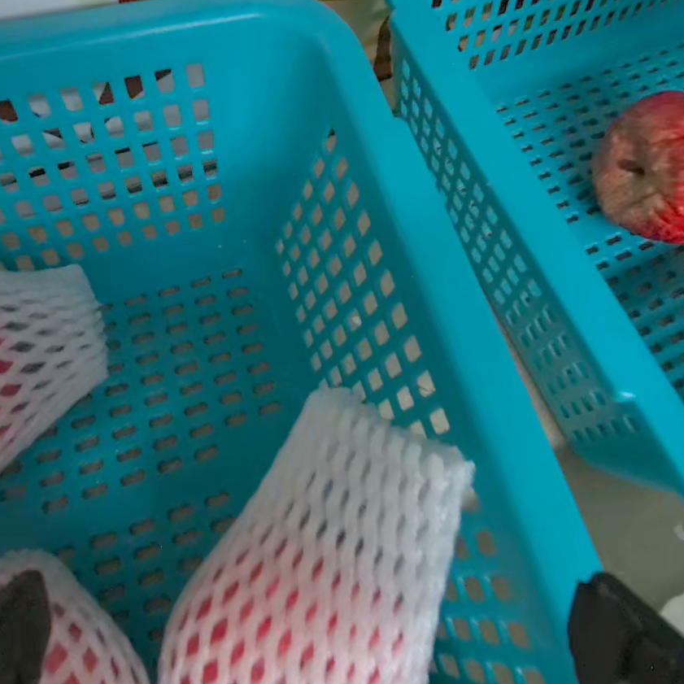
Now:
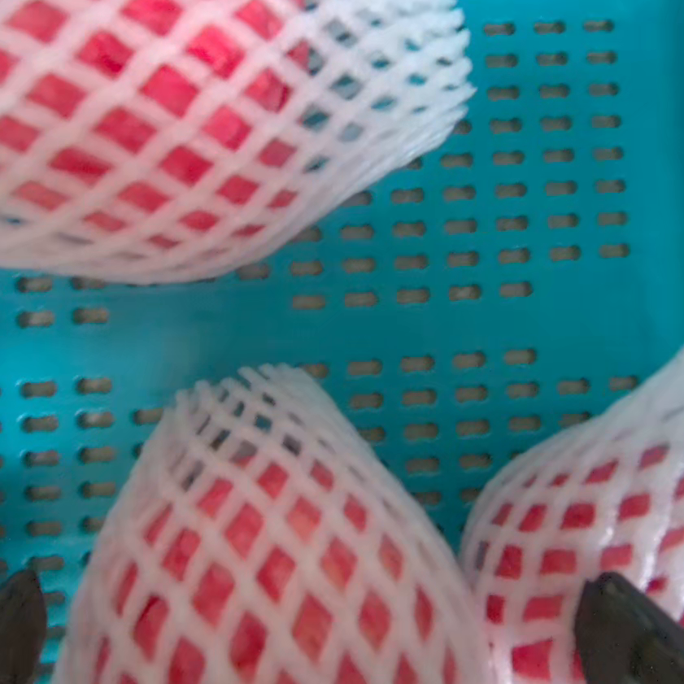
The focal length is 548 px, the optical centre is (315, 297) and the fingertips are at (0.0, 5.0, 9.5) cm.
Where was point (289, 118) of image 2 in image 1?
out of view
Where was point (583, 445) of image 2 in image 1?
[230, 543]
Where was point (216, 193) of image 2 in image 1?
out of view
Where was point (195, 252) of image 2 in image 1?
out of view
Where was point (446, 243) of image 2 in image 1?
[151, 435]
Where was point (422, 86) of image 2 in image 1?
[61, 351]
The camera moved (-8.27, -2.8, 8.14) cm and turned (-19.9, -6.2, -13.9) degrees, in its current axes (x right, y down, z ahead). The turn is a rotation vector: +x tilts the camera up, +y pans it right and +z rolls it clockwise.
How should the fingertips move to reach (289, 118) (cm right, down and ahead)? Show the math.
In image 1: out of view, so can't triangulate
Depth ≈ 9.9 cm
Right of the camera ≈ -0.5 cm
Down from the camera ≈ -3.0 cm
Offset = (right, down, depth) - fingertips = (-0.5, -3.0, 9.9) - (0.0, 5.0, 9.5) = (-0.5, -8.0, 0.4) cm
Is that point where the fingertips would close? no
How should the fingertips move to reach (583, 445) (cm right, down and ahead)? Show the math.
In image 1: (230, 543)
Lens distortion: small
Corrected for the turn = (230, 543) rotated by (19.9, 6.2, 13.9) degrees = (265, 320)
Parallax in x = 265 - 583 = -318 px
Pixels from centre = 265 - 315 = -50 px
Depth = (focal length · move right - pixels from centre · move ahead) / parallax = (548 · (-8.27) - (-50) · 8.14) / (-318) = (-4531.96 - (-407)) / (-318) = -4124.96 / (-318) = 13.0 cm
Right of the camera ≈ 6.4 cm
Down from the camera ≈ 3.3 cm
Offset = (right, down, depth) - fingertips = (6.4, 3.3, 13.0) - (0.0, 5.0, 9.5) = (6.4, -1.7, 3.5) cm
Is that point where the fingertips would close? no
